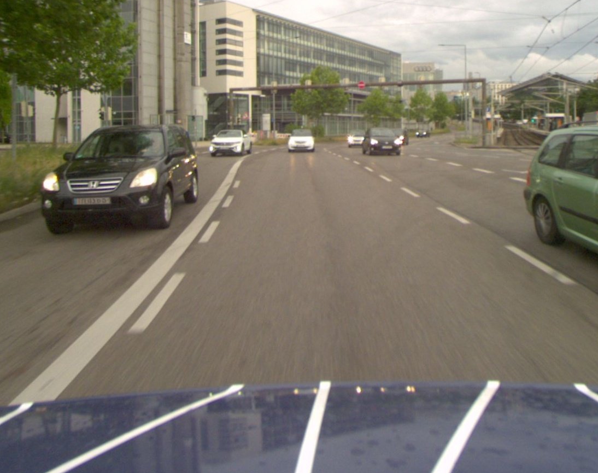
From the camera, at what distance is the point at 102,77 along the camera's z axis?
19.8 metres

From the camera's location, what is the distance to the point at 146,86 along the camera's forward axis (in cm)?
5057

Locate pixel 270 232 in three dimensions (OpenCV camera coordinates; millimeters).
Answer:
(-438, -109, 8219)

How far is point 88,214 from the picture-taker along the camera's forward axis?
7.21 meters

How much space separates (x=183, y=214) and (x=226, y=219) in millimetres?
1201

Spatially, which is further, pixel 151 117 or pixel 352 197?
pixel 151 117

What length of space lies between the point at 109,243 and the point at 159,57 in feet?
163

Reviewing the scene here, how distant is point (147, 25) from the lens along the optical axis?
162 ft

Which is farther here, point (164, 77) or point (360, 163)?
point (164, 77)

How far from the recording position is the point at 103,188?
7.15 meters

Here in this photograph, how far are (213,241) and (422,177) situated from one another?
9.56 meters

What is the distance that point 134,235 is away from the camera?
8.32m

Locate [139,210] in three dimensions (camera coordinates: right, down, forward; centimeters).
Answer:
(-229, -41, 743)

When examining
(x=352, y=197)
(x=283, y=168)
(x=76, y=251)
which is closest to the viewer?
(x=76, y=251)

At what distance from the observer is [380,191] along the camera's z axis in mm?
12828

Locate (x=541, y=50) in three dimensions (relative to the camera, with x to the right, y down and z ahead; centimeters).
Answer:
(1209, -913, 2277)

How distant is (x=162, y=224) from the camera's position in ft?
25.7

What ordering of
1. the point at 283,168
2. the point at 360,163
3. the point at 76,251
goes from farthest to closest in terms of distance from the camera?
the point at 360,163, the point at 283,168, the point at 76,251

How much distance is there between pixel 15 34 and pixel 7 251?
26.0 ft

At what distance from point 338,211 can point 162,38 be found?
165 ft

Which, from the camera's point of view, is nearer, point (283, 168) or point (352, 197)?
point (352, 197)

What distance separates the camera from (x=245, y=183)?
14568 mm

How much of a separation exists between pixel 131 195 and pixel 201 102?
5738 centimetres
